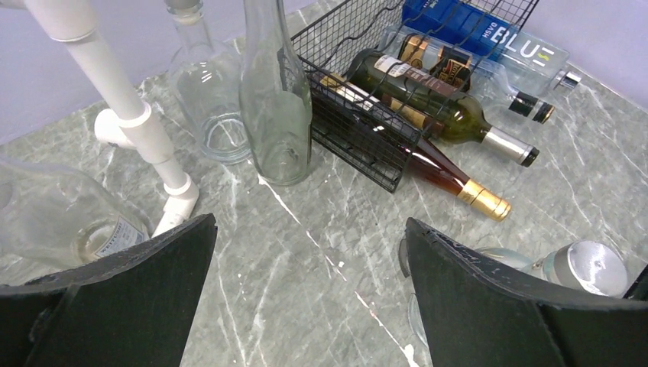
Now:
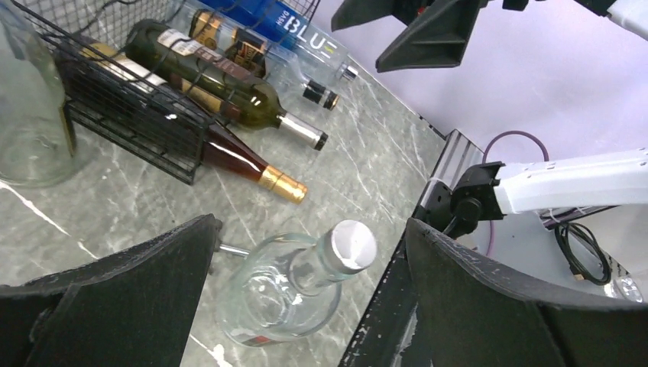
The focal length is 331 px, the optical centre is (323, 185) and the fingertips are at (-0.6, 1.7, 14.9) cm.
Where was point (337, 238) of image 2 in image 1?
[576, 259]
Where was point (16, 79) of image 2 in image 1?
[283, 105]
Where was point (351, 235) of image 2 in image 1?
[593, 259]
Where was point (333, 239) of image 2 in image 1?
[571, 259]
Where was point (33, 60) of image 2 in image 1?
[295, 90]
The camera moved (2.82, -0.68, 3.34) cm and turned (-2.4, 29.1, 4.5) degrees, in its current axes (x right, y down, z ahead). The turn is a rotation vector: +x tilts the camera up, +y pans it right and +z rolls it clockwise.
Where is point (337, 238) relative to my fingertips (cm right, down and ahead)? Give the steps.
In image 1: (576, 259)
Lens distortion: small, but the point shifts too little to triangulate reliably
Depth ≈ 20.1 cm
Right of the camera = (x - centre x) × depth / focal length = (337 - 323) × 20.1 / 331 = 0.9 cm
Down from the camera = (y - centre y) × depth / focal length = (238 - 185) × 20.1 / 331 = 3.2 cm
Offset = (right, down, depth) - fingertips = (0.9, 3.2, 20.1) - (-0.6, 1.7, 14.9) = (1.5, 1.5, 5.2) cm
Would closing now pinch that exact spot? no
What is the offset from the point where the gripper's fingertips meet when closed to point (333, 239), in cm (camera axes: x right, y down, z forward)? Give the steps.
In image 1: (571, 259)
Lens distortion: small, but the point shifts too little to triangulate reliably
Depth ≈ 19.9 cm
Right of the camera = (x - centre x) × depth / focal length = (333 - 323) × 19.9 / 331 = 0.6 cm
Down from the camera = (y - centre y) × depth / focal length = (239 - 185) × 19.9 / 331 = 3.2 cm
Offset = (right, down, depth) - fingertips = (0.6, 3.2, 19.9) - (-0.6, 1.7, 14.9) = (1.2, 1.5, 5.0) cm
Would closing now pinch that exact spot? no
